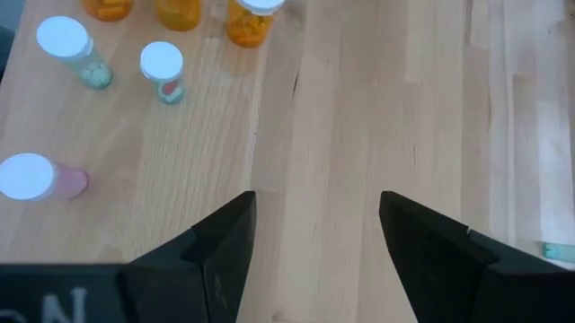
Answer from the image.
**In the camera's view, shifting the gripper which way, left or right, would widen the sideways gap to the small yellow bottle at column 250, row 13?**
right

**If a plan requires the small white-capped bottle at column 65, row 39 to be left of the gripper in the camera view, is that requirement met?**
yes

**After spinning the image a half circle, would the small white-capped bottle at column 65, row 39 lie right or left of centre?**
right

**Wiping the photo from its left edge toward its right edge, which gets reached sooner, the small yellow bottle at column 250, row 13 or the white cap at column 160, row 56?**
the white cap

